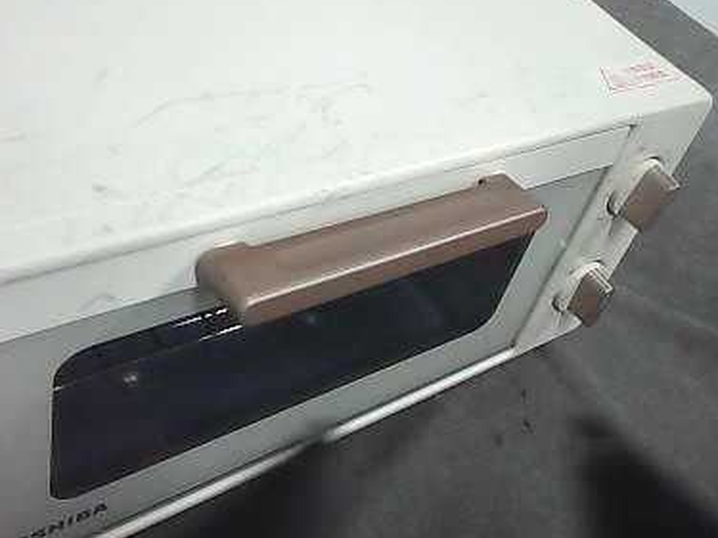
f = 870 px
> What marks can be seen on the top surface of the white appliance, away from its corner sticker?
Faint grey scuffs and scratches
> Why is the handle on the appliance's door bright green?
The door handle isn't green; it is brown.
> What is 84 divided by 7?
84 divided by 7 is 12.
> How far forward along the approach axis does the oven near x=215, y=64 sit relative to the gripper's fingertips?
About 221 mm.
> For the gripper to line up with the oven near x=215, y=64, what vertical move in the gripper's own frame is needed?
Go 18 mm up.
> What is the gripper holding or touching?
No gripper can be seen in the photo, so it can't be seen holding or touching anything.
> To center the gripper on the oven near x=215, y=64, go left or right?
For the oven near x=215, y=64, it's left.
